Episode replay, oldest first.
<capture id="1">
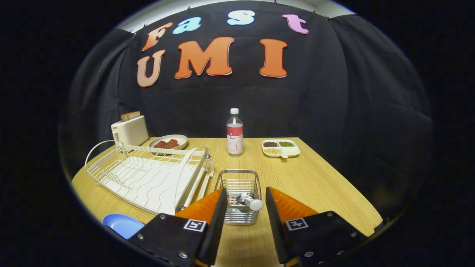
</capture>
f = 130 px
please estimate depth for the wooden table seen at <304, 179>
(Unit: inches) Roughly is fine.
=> 13
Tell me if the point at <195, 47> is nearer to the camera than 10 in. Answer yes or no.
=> no
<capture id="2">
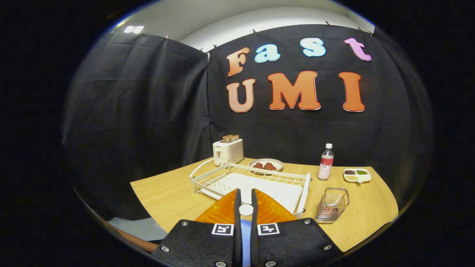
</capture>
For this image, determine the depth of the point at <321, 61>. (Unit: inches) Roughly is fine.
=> 23
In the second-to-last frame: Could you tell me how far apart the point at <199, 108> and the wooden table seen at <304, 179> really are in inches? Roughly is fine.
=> 25
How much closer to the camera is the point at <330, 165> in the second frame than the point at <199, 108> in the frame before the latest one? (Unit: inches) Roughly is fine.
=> 10
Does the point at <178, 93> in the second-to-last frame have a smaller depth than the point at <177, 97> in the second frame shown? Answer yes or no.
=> yes
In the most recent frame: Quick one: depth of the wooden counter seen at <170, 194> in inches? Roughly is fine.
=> 16
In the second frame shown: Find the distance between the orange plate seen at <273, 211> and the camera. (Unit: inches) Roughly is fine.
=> 3
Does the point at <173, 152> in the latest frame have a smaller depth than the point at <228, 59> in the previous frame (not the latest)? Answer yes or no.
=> no
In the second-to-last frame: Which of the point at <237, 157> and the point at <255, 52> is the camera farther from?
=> point at <255, 52>
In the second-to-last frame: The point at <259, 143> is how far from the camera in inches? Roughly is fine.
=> 23
